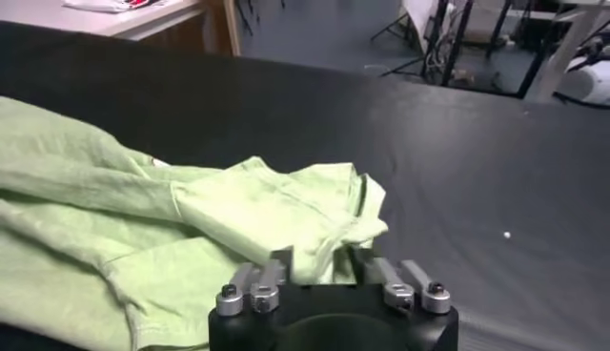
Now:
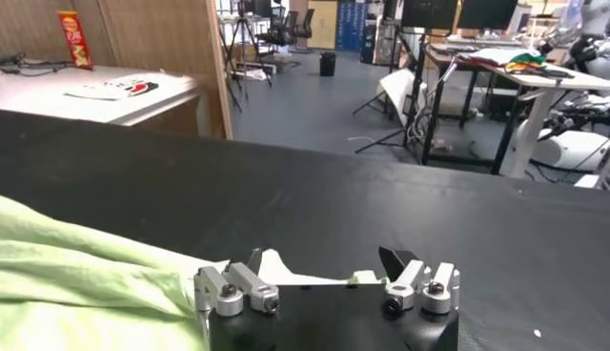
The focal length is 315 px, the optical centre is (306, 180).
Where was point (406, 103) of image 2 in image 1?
[428, 26]
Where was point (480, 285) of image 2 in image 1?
[467, 196]
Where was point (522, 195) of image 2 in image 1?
[528, 116]
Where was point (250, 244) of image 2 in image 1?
[249, 153]
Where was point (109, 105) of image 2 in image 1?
[110, 18]
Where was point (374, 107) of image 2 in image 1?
[394, 32]
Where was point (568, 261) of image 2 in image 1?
[559, 179]
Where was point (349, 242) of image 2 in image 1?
[345, 154]
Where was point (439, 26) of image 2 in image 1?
out of view
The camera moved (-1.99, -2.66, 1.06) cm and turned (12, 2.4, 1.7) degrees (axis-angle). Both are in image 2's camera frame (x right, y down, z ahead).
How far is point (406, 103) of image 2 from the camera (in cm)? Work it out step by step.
Match in image 1: (428, 26)
Lens distortion: small
Corrected for the turn = (428, 26) rotated by (-12, -2.4, -1.7) degrees = (401, 100)
Shift in x = 401 - 406 = -5 px, too small to triangulate
Depth ~ 311.7 cm
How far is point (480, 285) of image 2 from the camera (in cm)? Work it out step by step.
Match in image 1: (467, 196)
Lens distortion: small
Corrected for the turn = (467, 196) rotated by (-12, -2.4, -1.7) degrees = (457, 258)
Shift in y = 258 - 285 = -27 px
Pixels from centre = 258 - 180 = 78 px
Depth = (focal length * move down - pixels from centre * move ahead) / shift = (315 * (-2.66) - 78 * 1.06) / (-27) = (-837.9 - 82.68) / (-27) = -920.58 / (-27) = 34.1 cm
